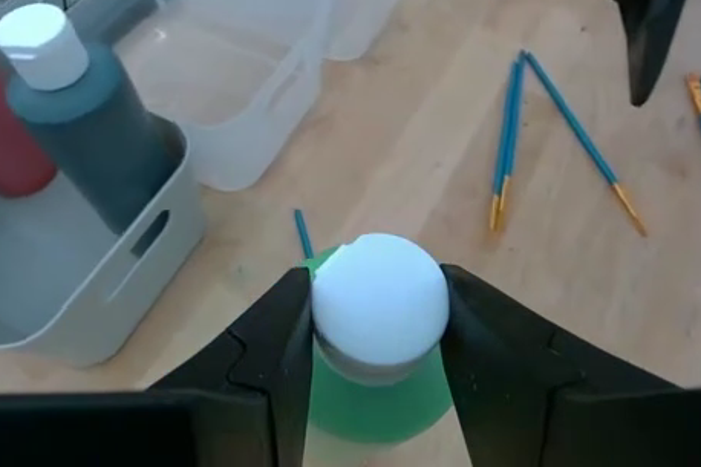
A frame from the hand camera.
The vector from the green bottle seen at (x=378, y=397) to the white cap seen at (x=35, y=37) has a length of 6.9 inches.
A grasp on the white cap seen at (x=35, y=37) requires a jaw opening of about 1.0 inches.
